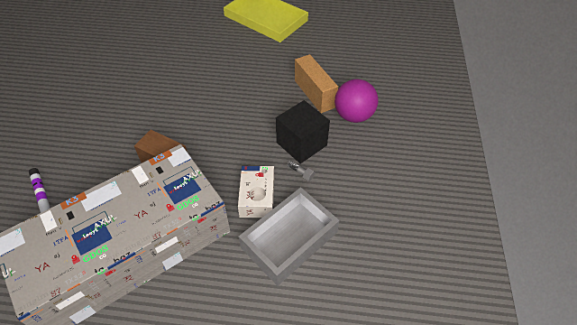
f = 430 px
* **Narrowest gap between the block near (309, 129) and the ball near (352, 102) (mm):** 42 millimeters
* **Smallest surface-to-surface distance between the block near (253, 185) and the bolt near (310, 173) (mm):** 24 millimeters
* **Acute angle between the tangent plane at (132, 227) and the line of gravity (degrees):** 90°
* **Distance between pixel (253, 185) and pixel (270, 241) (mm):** 79 millimeters
